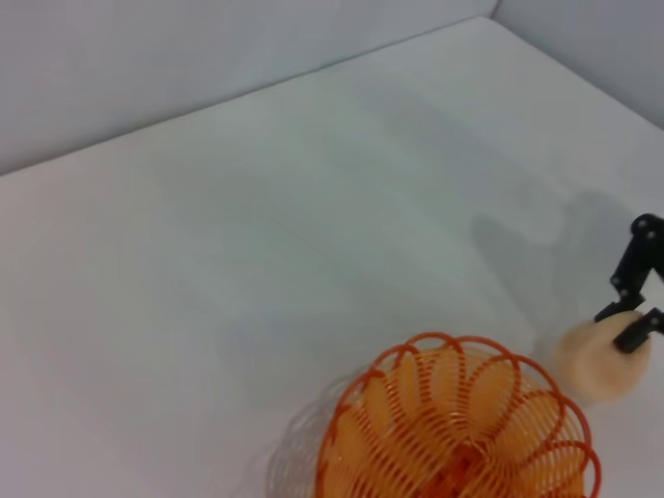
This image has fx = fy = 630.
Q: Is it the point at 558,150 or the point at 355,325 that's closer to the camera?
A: The point at 355,325.
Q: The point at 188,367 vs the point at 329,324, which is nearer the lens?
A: The point at 188,367.
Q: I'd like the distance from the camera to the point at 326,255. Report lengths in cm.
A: 44.5 cm.
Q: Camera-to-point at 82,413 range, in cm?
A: 31.3 cm.
